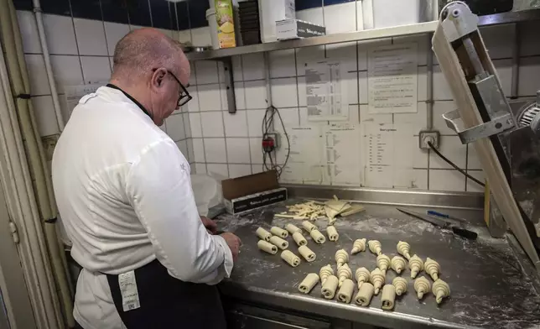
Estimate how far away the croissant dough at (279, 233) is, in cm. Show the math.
Edges: (270, 228), (288, 235)
Physical size ≈ 7.4 cm
Apparent size = √((288 − 270)² + (235 − 228)²) = 19 px
Focal length ≈ 360 px
Distance = focal length × physical size ÷ apparent size = 360 × 7.4 ÷ 19 = 140.2 cm
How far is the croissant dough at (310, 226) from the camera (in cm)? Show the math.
Edges: (304, 220), (317, 229)
Physical size ≈ 6.2 cm
Apparent size = √((317 − 304)² + (229 − 220)²) = 16 px
Distance = focal length × physical size ÷ apparent size = 360 × 6.2 ÷ 16 = 139.5 cm
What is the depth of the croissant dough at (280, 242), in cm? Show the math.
Edges: (269, 238), (288, 247)
Physical size ≈ 7.2 cm
Apparent size = √((288 − 269)² + (247 − 238)²) = 21 px
Distance = focal length × physical size ÷ apparent size = 360 × 7.2 ÷ 21 = 123.4 cm
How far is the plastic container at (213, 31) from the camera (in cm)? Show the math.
Edges: (209, 8), (216, 49)
Physical size ≈ 18.5 cm
Apparent size = √((216 − 209)² + (49 − 8)²) = 42 px
Distance = focal length × physical size ÷ apparent size = 360 × 18.5 ÷ 42 = 158.6 cm
